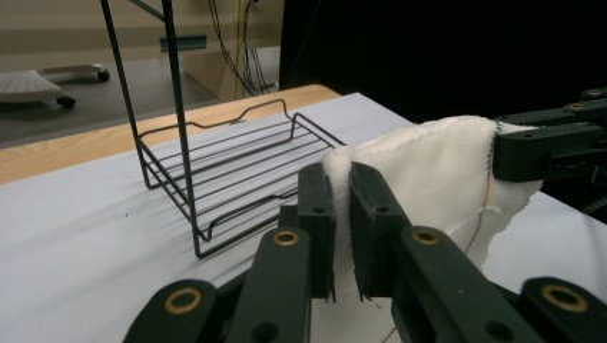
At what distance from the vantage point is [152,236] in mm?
276

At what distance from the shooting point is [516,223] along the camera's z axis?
0.37 meters

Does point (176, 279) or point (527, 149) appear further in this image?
point (176, 279)

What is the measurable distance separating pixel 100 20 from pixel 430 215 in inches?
54.93

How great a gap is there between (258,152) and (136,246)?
0.612 feet

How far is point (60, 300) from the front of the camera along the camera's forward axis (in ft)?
0.72

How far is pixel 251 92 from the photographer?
1.78m

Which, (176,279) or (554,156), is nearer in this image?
(554,156)

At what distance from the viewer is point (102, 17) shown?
1.13 m

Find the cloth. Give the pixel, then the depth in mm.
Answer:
[437, 172], 134 mm

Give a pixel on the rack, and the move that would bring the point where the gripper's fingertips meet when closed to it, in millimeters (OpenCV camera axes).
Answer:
(229, 156), offset (-102, -27, 276)

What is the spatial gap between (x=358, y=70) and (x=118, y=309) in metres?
1.40

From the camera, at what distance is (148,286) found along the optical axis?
0.24m

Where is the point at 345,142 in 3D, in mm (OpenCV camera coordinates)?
(62, -44, 461)

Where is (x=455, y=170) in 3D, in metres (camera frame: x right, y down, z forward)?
(0.070, 0.000, 0.142)

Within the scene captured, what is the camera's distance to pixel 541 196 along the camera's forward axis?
1.397 feet

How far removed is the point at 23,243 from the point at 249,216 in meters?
0.18

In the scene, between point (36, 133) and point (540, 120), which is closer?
point (540, 120)

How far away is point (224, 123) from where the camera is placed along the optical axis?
47.8cm
